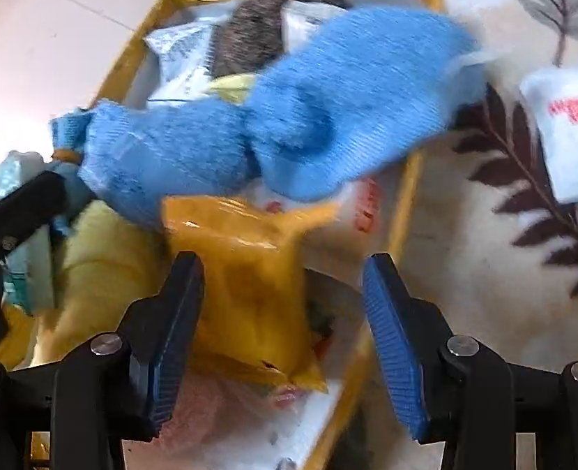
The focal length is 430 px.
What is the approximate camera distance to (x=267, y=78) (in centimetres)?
16.4

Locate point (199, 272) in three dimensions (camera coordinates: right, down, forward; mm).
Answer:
(-24, 11, 115)

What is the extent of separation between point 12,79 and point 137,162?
50.38 inches

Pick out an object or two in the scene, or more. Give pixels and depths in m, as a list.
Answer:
- yellow packet (249, 285): 0.144 m
- box (403, 208): 0.146 m

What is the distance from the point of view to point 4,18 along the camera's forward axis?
1.254 meters

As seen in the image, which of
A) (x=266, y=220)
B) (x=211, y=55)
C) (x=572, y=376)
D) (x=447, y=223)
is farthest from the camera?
(x=211, y=55)

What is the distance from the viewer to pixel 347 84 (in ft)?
0.488

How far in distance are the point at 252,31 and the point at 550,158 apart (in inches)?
6.15

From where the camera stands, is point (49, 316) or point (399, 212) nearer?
point (399, 212)

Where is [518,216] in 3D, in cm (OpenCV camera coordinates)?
(10.5, -0.5, 17.9)

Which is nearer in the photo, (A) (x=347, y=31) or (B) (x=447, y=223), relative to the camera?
(A) (x=347, y=31)

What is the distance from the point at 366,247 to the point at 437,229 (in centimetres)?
4.2

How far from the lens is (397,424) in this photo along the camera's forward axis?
0.567 feet

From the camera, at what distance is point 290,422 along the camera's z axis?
0.593ft

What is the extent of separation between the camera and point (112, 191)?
0.164 meters

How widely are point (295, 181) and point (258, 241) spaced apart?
43mm

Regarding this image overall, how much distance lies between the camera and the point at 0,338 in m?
0.100

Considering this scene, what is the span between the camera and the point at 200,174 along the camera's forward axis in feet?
0.535
